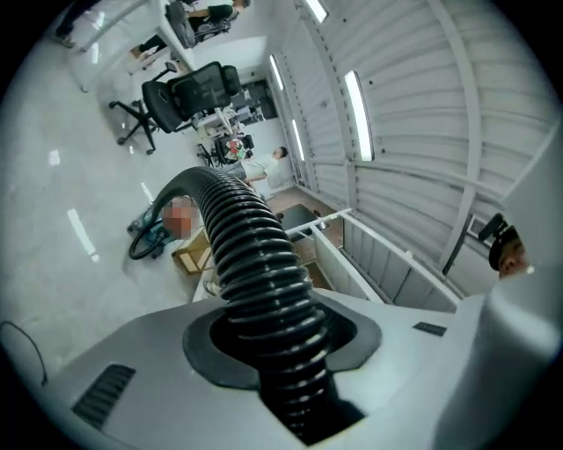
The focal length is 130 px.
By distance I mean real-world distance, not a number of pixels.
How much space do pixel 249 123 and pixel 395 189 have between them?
5727mm

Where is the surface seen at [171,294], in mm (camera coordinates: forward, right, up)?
(863, -954, -610)

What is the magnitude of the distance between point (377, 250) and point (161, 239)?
71.30 inches

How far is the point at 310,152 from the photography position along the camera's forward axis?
404.1 centimetres

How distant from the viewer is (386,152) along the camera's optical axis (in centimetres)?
155.6

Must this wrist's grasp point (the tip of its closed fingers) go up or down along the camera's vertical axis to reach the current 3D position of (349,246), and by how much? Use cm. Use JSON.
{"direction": "down", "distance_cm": 25.7}

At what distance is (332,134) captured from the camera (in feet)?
8.603

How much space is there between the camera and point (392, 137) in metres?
1.347

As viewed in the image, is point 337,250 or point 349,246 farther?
point 349,246

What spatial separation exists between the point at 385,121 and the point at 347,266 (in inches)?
80.31

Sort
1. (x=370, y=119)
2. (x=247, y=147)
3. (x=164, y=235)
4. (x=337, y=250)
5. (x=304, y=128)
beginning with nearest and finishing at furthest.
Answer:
(x=164, y=235) < (x=337, y=250) < (x=370, y=119) < (x=247, y=147) < (x=304, y=128)

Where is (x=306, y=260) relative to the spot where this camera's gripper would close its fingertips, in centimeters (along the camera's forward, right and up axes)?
(185.6, 34.8, -50.9)

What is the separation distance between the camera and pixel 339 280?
117.8 centimetres

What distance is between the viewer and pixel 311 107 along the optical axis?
2.856m

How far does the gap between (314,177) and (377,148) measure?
2.809 metres

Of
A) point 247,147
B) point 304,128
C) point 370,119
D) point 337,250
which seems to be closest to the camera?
point 337,250

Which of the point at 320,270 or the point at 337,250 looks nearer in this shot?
the point at 337,250

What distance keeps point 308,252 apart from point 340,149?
92.29 inches

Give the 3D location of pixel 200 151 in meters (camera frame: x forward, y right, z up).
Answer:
(2.474, -1.833, 1.598)

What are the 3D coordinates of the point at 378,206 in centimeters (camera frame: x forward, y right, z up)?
(213.7, 175.1, 32.1)

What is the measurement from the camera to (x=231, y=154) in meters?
2.709

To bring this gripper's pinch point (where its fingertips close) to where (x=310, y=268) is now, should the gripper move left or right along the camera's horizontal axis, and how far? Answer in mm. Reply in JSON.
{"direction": "right", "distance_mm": 382}

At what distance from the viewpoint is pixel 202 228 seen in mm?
1521

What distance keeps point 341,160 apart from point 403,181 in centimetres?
158.9

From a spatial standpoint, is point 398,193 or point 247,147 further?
point 247,147

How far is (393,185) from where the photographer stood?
1.672 metres

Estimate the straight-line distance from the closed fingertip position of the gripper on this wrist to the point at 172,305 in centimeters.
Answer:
133.6
